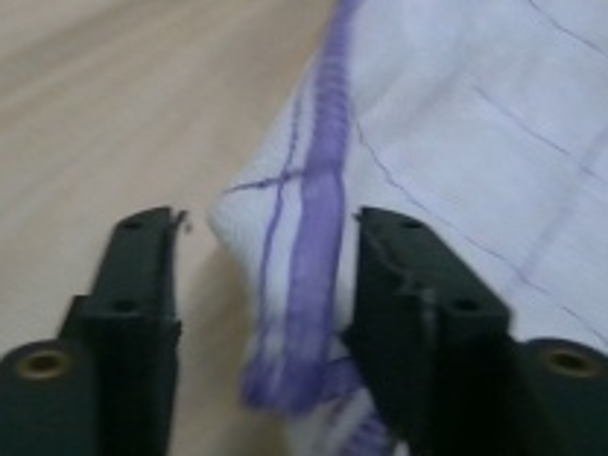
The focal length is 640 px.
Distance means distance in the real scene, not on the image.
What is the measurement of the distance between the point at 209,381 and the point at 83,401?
0.067 m

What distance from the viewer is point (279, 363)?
0.324 ft

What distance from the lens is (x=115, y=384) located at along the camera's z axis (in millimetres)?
72

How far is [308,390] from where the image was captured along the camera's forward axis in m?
0.101

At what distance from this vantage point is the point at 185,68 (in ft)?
0.526

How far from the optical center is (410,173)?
16.4cm

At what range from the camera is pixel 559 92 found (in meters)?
0.190

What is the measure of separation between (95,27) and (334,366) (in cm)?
11.0

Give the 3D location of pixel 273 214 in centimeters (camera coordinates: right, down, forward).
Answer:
(-0.5, -0.2, 10.4)

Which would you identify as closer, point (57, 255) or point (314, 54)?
point (57, 255)

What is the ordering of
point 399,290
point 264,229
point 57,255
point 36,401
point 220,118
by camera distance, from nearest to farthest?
point 36,401 < point 399,290 < point 264,229 < point 57,255 < point 220,118

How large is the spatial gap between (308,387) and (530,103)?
121 millimetres

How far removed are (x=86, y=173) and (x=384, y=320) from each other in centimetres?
8.3

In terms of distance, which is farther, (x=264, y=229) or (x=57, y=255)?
(x=57, y=255)

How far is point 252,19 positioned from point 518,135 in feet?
0.258

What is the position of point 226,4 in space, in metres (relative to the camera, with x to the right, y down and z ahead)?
(-0.022, -0.062, 0.174)

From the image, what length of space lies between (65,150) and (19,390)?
9.0 centimetres

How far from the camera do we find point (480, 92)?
18.2cm

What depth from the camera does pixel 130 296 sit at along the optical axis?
75 millimetres

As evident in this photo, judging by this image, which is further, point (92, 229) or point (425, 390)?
point (92, 229)

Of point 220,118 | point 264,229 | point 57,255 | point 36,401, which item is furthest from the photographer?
point 220,118

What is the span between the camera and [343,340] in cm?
10.0

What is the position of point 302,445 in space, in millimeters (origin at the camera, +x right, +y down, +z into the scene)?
(-1, 37, 108)
